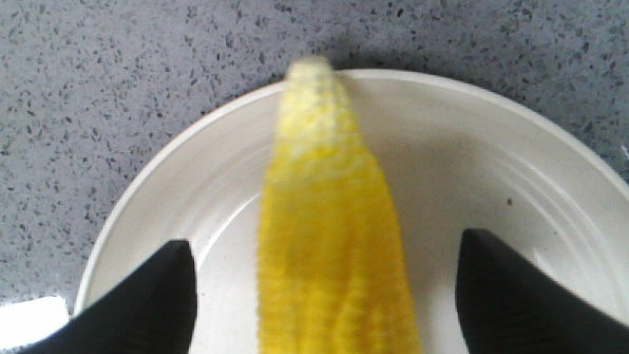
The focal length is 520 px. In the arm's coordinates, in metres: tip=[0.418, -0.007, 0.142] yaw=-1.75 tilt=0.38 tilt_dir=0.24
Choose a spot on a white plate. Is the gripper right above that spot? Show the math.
White plate: pixel (468, 156)
Where the gripper would land: (336, 251)
Error right in the image ≈ 0.037 m
Error up in the image ≈ 0.024 m
Image right, in the arm's axes = (cos(yaw), sin(yaw)) = (cos(-1.75), sin(-1.75)) = (-0.178, -0.984)
Image up, in the arm's axes = (-sin(yaw), cos(yaw)) = (0.984, -0.178)
Move = error right × image right + error up × image up = 0.037 × (-0.178, -0.984) + 0.024 × (0.984, -0.178) = (0.017, -0.041) m
Target = tip + move = (0.418, -0.007) + (0.017, -0.041) = (0.435, -0.048) m
Distance to move = √(0.017² + (-0.041)²) = 0.044 m
Lined up (within 0.02 m)? 0.044 ≥ 0.02, so no
